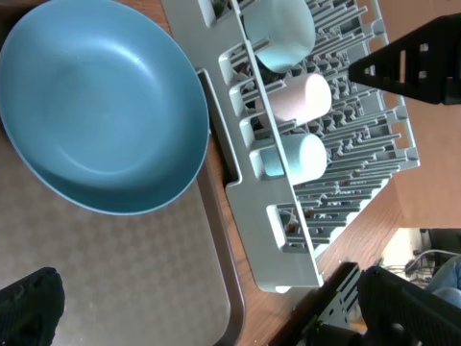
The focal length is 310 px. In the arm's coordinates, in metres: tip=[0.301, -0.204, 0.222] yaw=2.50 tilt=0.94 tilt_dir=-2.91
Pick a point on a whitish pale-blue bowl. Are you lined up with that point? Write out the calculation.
Whitish pale-blue bowl: at (103, 101)
Spot straight below the gripper: (28, 254)
Error right in the picture ≈ 0.050 m
Error up in the picture ≈ 0.152 m
Picture right, in the arm's axes = (cos(yaw), sin(yaw)) = (cos(2.50), sin(2.50)) = (-0.801, 0.598)
Picture up, in the arm's axes = (-sin(yaw), cos(yaw)) = (-0.598, -0.801)
Move = error right × picture right + error up × picture up = 0.050 × (-0.801, 0.598) + 0.152 × (-0.598, -0.801) = (-0.131, -0.092) m
Goal = tip + move = (0.301, -0.204) + (-0.131, -0.092) = (0.170, -0.296) m
Length of the move = √((-0.131)² + (-0.092)²) = 0.160 m
Lined up (within 0.02 m)? 0.160 ≥ 0.02, so no
